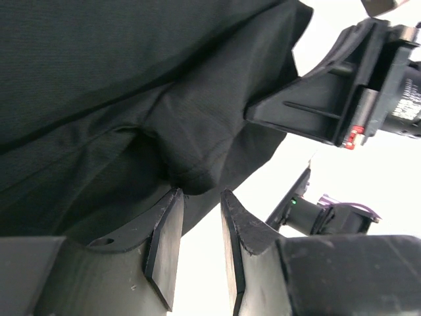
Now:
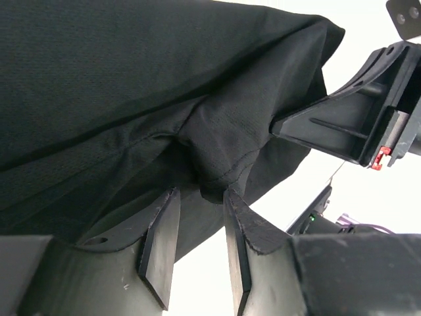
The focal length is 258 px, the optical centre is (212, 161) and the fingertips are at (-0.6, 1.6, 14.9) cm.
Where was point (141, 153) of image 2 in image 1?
[103, 149]
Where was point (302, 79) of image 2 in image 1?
[273, 61]
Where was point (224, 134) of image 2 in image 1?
[193, 123]
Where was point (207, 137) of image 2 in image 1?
[174, 127]
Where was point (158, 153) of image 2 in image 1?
[123, 147]
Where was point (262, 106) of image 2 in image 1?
[233, 92]
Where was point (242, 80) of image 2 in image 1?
[209, 65]
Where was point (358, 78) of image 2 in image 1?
[328, 58]
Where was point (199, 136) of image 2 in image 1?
[166, 127]
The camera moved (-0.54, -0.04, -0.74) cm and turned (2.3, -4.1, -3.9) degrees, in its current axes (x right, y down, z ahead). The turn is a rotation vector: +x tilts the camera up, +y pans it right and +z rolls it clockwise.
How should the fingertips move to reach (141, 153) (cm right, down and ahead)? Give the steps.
Same point in image 1: (103, 149)
Lens distortion: small
With the camera's turn undone = (103, 149) rotated by (-2.3, 4.1, 3.9) degrees = (125, 153)
Disparity in x = 125 - 141 = -16 px
Pixels from centre = 125 - 212 = -87 px
Depth = (focal length · move right - pixels from centre · move ahead) / disparity = (258 · (-0.54) - (-87) · (-0.74)) / (-16) = (-139.32 - 64.38) / (-16) = -203.7 / (-16) = 12.7 cm
Right of the camera = (x - centre x) · depth / focal length = (141 - 212) · 12.7 / 258 = -3.5 cm
Down from the camera = (y - centre y) · depth / focal length = (153 - 161) · 12.7 / 258 = -0.4 cm
Offset = (right, down, depth) - fingertips = (-3.5, -0.4, 12.7) - (-0.6, 1.6, 14.9) = (-2.9, -2.0, -2.2) cm
Would the fingertips close on that exact spot? no
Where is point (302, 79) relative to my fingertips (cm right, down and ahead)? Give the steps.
Same point in image 1: (273, 61)
Lens distortion: small
With the camera's turn undone = (273, 61) rotated by (-2.3, 4.1, 3.9) degrees = (298, 76)
Disparity in x = 298 - 302 = -4 px, too small to triangulate
Estimated depth ≈ 22.1 cm
Right of the camera = (x - centre x) · depth / focal length = (302 - 212) · 22.1 / 258 = 7.7 cm
Down from the camera = (y - centre y) · depth / focal length = (79 - 161) · 22.1 / 258 = -7.0 cm
Offset = (right, down, depth) - fingertips = (7.7, -7.0, 22.1) - (-0.6, 1.6, 14.9) = (8.3, -8.6, 7.2) cm
Would the fingertips close on that exact spot? no
